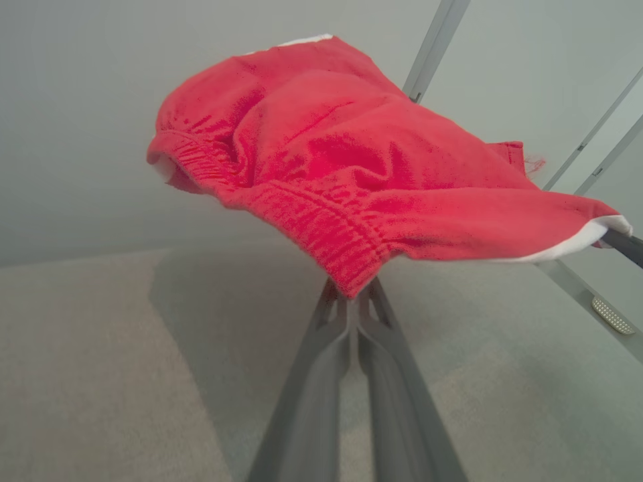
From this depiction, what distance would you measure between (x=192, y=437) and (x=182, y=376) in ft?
0.177

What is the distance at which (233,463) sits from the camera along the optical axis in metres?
0.234

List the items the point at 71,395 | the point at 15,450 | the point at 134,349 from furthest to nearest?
the point at 134,349 > the point at 71,395 > the point at 15,450

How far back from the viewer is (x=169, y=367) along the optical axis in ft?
0.948

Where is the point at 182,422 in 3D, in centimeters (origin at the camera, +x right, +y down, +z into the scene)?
(-10.5, 13.8, 25.4)

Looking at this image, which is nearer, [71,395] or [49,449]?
[49,449]

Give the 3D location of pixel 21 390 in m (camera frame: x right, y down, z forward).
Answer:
(-0.214, 0.107, 0.244)

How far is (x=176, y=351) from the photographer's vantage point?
11.92 inches

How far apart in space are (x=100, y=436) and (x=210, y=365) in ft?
0.296

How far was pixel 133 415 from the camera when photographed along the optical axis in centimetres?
24.9

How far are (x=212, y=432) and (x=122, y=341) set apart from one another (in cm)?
11.6

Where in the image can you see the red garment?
(358, 161)

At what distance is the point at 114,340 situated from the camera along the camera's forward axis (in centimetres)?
29.6

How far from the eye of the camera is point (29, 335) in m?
0.274

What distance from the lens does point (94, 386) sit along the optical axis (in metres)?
0.259

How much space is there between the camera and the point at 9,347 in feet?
0.880

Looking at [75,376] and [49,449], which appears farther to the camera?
[75,376]

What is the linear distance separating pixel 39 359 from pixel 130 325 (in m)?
0.066
